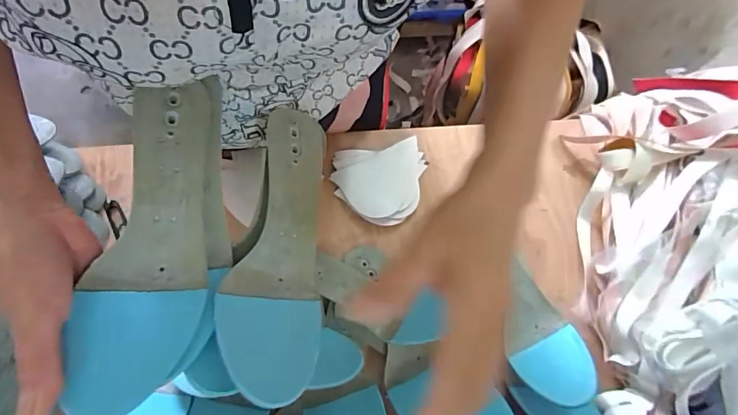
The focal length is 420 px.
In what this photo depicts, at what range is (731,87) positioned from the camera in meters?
0.588

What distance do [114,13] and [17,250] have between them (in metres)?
0.144

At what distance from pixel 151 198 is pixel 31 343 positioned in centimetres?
11.1

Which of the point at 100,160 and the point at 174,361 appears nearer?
the point at 174,361

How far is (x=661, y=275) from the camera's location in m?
0.497

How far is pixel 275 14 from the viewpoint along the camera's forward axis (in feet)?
0.681

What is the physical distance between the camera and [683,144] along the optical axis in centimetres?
54.3

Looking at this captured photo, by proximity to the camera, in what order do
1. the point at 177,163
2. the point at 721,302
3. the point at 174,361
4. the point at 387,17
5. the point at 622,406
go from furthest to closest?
the point at 622,406, the point at 721,302, the point at 177,163, the point at 174,361, the point at 387,17

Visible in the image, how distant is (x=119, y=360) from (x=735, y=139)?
0.688 meters

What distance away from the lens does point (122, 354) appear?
25.1 centimetres

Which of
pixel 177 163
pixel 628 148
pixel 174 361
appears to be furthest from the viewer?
pixel 628 148

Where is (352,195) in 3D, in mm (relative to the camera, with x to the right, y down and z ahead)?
(-24, -16, 561)

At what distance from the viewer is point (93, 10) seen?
18.5 centimetres

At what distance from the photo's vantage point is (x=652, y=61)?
45.17 inches

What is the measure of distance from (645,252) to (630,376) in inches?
5.52

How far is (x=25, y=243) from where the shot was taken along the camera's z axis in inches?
9.04

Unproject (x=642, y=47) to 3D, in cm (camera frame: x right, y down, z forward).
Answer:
(71.7, -42.3, 116.4)

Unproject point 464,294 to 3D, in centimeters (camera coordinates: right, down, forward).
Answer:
(5.4, 5.0, 25.0)

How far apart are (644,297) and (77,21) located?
572 millimetres

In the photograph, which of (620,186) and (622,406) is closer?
(622,406)

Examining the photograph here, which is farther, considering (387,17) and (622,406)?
(622,406)

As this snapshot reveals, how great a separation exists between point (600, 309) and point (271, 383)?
435 mm

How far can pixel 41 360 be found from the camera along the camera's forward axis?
216mm
